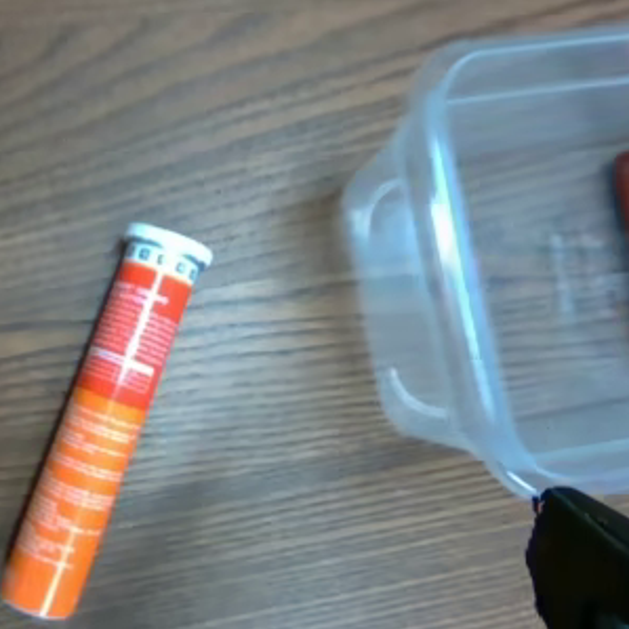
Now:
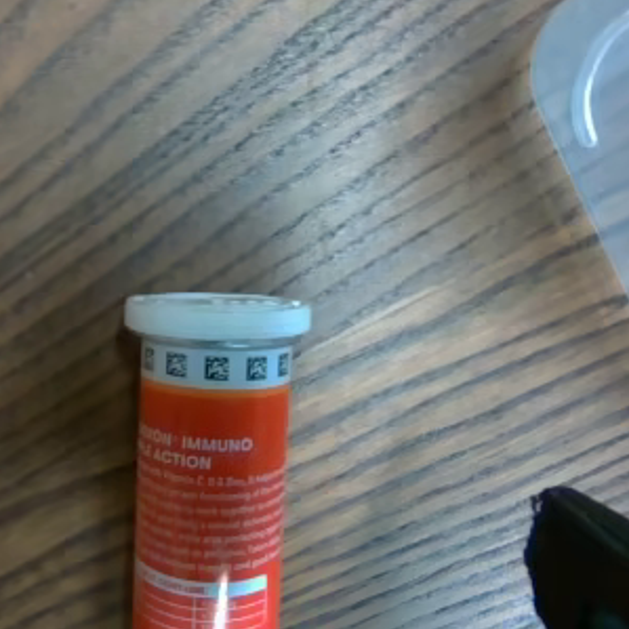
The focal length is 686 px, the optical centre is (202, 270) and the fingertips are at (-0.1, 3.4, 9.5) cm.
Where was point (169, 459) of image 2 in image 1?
[127, 296]
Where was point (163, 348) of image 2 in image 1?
[141, 245]
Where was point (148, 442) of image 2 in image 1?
[118, 289]
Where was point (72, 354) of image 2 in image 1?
[82, 254]
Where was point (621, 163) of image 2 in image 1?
[378, 251]
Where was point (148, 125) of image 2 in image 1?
[157, 157]
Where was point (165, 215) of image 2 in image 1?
[151, 201]
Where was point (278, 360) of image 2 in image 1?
[190, 270]
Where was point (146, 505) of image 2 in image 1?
[106, 319]
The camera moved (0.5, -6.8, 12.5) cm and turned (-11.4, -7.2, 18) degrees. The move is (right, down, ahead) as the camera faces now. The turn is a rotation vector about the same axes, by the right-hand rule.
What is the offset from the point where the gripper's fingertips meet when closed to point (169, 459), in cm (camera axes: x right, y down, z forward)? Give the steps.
Match in image 1: (127, 296)
Lens distortion: small
Corrected for the turn = (127, 296) rotated by (11.4, 7.2, -18) degrees = (202, 169)
Shift in y = 169 - 459 = -290 px
Pixels from centre = 169 - 270 = -101 px
Depth = (focal length × move down - pixels from centre × move ahead) / shift = (686 × (-6.8) - (-101) × 12.5) / (-290) = (-4664.8 - (-1262.5)) / (-290) = -3402.3 / (-290) = 11.7 cm
Right of the camera = (x - centre x) × depth / focal length = (169 - 202) × 11.7 / 686 = -0.6 cm
Down from the camera = (y - centre y) × depth / focal length = (459 - 270) × 11.7 / 686 = 3.2 cm
From the fingertips = (right, down, depth) - fingertips = (-0.6, 3.2, 11.7) - (-0.1, 3.4, 9.5) = (-0.5, -0.2, 2.2) cm
Would closing now pinch that exact spot? no
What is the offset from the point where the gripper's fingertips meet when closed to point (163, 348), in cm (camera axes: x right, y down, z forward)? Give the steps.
Match in image 1: (141, 245)
Lens distortion: small
Corrected for the turn = (141, 245) rotated by (11.4, 7.2, -18) degrees = (199, 115)
Shift in y = 115 - 348 = -233 px
Pixels from centre = 115 - 270 = -155 px
Depth = (focal length × move down - pixels from centre × move ahead) / shift = (686 × (-6.8) - (-155) × 12.5) / (-233) = (-4664.8 - (-1937.5)) / (-233) = -2727.3 / (-233) = 11.7 cm
Right of the camera = (x - centre x) × depth / focal length = (163 - 202) × 11.7 / 686 = -0.7 cm
Down from the camera = (y - centre y) × depth / focal length = (348 - 270) × 11.7 / 686 = 1.3 cm
From the fingertips = (right, down, depth) - fingertips = (-0.7, 1.3, 11.7) - (-0.1, 3.4, 9.5) = (-0.6, -2.1, 2.2) cm
Would closing now pinch that exact spot? no
